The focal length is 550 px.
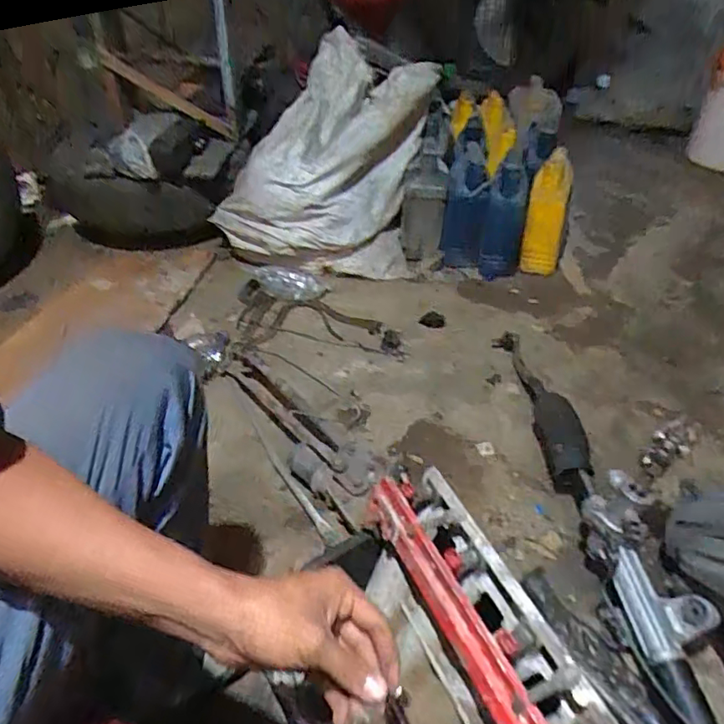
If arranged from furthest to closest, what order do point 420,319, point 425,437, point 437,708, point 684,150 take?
1. point 684,150
2. point 420,319
3. point 425,437
4. point 437,708

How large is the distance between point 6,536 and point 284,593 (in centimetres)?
18.9

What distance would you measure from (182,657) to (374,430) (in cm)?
51.7

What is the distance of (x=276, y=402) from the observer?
3.517ft

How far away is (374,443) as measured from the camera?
1028 millimetres

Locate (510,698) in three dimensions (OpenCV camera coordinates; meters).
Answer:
(0.132, 0.300, 0.492)

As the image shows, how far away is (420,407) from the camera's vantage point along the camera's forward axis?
1068mm

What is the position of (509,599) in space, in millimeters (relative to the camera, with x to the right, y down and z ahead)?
(153, 246, 574)

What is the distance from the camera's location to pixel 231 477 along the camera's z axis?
3.131ft

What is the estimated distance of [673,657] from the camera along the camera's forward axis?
66.0 centimetres

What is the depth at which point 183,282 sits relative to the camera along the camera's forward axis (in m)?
1.350

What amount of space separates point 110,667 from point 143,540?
1.063 feet

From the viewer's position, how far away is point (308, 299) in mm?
1326

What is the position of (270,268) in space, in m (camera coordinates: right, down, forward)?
(-0.220, -0.224, 1.329)

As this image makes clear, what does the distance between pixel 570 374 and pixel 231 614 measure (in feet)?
3.130

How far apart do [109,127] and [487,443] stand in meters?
1.143

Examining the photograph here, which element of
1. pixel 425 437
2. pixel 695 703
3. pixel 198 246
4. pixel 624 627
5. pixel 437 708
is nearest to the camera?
pixel 437 708

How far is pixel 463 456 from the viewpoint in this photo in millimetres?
1001

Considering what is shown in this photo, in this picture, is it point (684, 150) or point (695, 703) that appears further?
point (684, 150)

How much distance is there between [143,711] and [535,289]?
1.173 meters

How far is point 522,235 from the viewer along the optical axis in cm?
140.9

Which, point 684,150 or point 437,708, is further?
point 684,150
